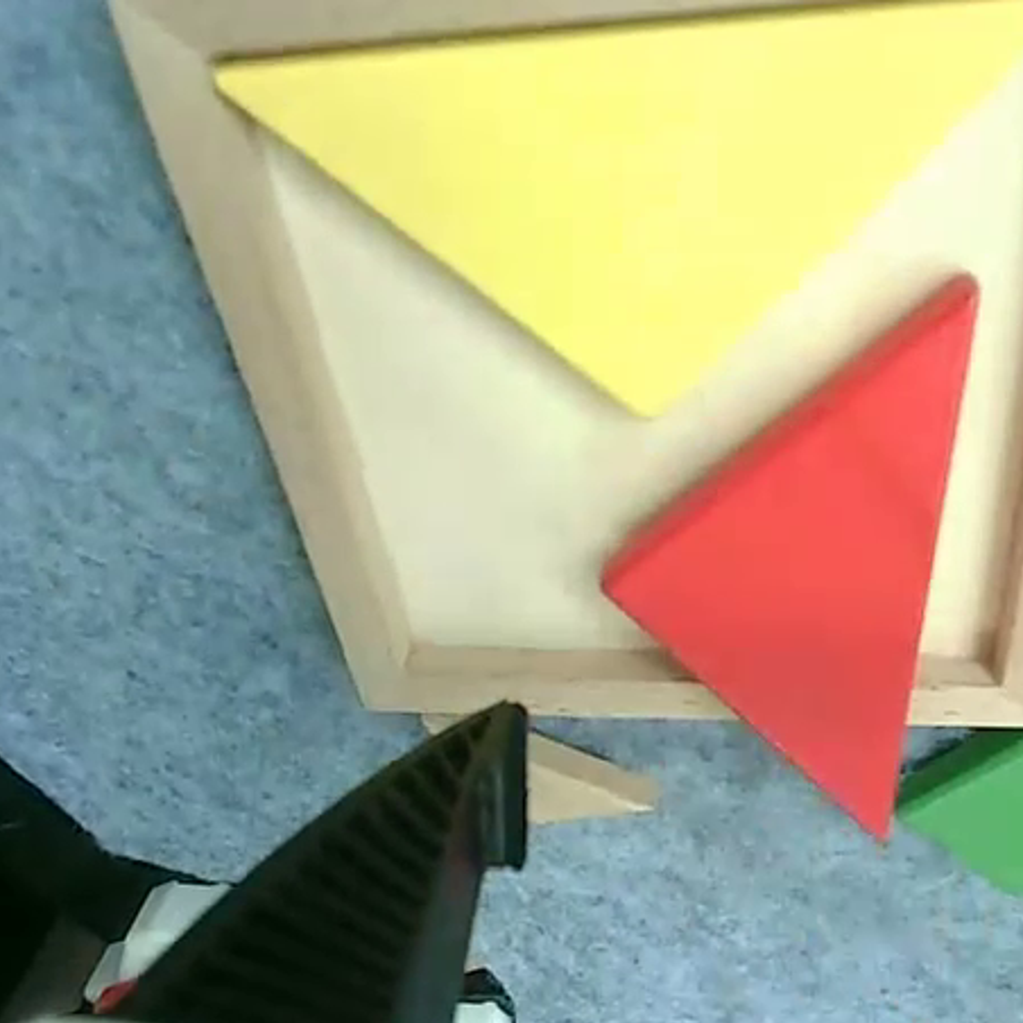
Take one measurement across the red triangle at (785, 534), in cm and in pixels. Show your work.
Real span ≈ 4.2 cm
Edges: (654, 512), (933, 559)
Span in the image = √((933 − 654)² + (559 − 512)²) = 283 px
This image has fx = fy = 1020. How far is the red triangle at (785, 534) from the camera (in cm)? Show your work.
Distance = focal length × real span / span in the image = 1020 × 4.2 / 283 = 15.1 cm
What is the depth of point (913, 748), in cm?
19.0
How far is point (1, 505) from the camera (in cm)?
18.2
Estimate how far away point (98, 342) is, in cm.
15.7
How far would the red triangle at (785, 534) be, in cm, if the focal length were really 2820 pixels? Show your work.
Distance = focal length × real span / span in the image = 2820 × 4.2 / 283 = 41.9 cm
